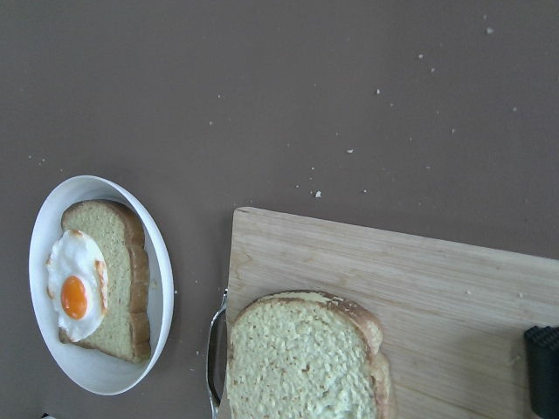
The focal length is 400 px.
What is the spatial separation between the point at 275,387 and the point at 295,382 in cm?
1.6

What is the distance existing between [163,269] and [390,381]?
0.614 feet

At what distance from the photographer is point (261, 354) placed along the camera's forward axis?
0.870ft

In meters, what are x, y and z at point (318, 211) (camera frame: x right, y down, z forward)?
(0.026, 0.002, 0.277)

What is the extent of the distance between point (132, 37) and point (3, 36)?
23.7 centimetres

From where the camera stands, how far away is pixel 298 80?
280 millimetres

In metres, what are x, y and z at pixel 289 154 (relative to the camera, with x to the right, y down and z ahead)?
(0.006, -0.038, 0.287)

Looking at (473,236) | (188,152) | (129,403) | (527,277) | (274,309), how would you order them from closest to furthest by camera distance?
1. (527,277)
2. (473,236)
3. (274,309)
4. (188,152)
5. (129,403)

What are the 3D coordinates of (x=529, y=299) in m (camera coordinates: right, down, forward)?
(0.124, 0.046, 0.201)

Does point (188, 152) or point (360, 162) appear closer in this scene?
point (360, 162)

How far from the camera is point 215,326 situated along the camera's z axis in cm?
31.9

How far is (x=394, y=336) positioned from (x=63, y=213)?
0.330 metres

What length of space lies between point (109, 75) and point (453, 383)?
376 millimetres

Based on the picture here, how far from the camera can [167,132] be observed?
346mm

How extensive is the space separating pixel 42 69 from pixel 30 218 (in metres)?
0.169

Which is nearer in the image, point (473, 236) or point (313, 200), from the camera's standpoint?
point (473, 236)

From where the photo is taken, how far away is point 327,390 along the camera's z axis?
24.2cm

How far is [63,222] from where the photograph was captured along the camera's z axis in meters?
0.396

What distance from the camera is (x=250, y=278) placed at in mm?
289

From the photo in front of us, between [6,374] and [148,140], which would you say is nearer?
[148,140]

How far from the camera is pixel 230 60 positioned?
309mm

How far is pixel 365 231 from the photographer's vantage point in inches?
9.64

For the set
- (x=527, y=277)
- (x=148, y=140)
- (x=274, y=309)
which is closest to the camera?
(x=527, y=277)
